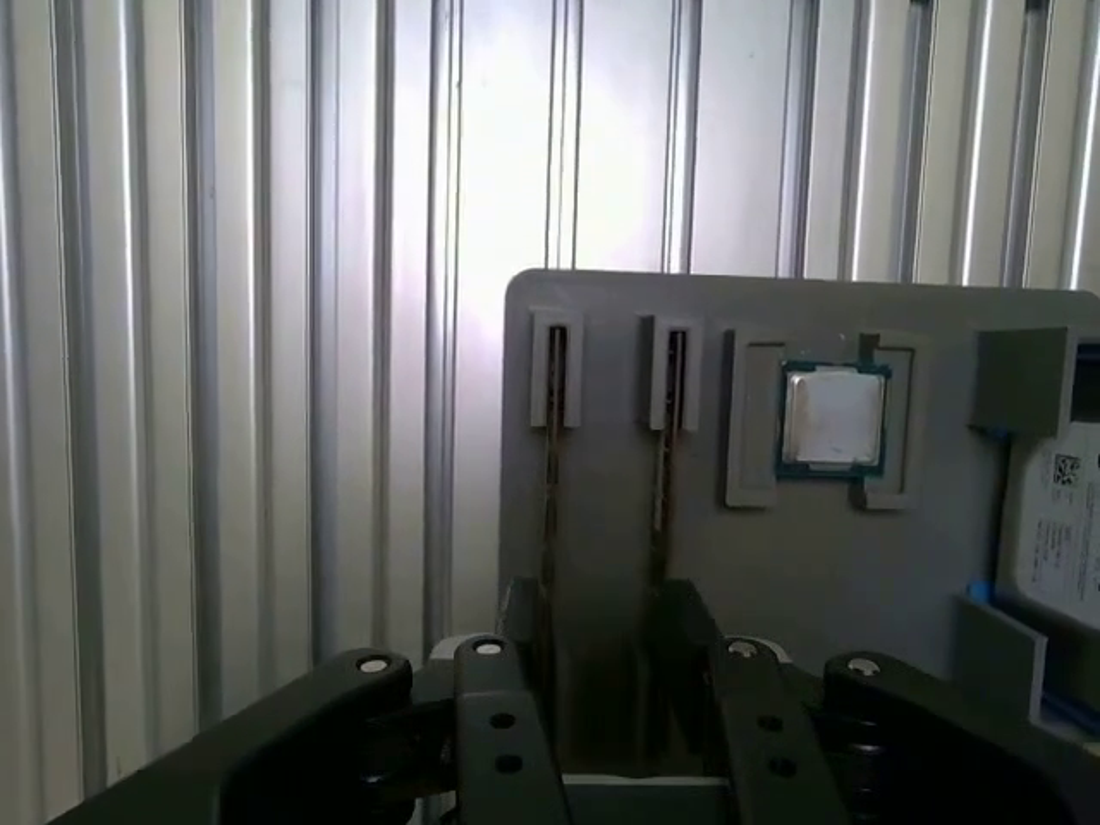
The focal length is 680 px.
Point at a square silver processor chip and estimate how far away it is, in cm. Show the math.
Location: (834, 404)
Opposite edges: (831, 468), (836, 367)
Apparent size = sqrt((836 - 831)**2 + (468 - 367)**2) = 101 px
Actual size ~ 3.2 cm
Distance from the camera = focal length * actual size / apparent size = 680 * 3.2 / 101 = 21.5 cm
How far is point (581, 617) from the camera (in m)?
0.23
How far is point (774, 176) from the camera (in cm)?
22.6
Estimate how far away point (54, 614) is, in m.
0.23
